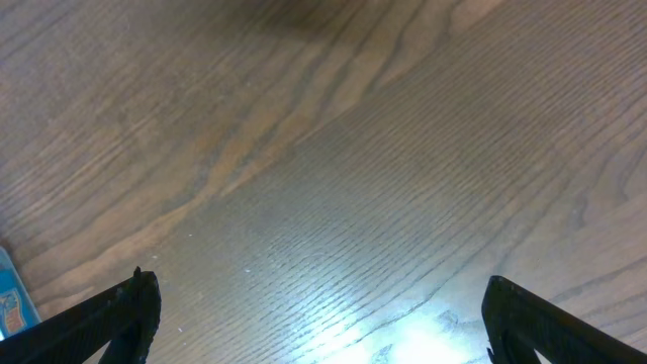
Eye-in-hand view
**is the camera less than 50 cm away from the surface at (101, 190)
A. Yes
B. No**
A

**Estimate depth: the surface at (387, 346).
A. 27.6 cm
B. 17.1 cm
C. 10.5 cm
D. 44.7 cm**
A

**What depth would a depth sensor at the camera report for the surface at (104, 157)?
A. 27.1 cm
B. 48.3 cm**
A

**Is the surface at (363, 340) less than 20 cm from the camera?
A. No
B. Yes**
A

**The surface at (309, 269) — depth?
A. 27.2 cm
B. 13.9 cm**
A

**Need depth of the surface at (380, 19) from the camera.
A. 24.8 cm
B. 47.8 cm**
A

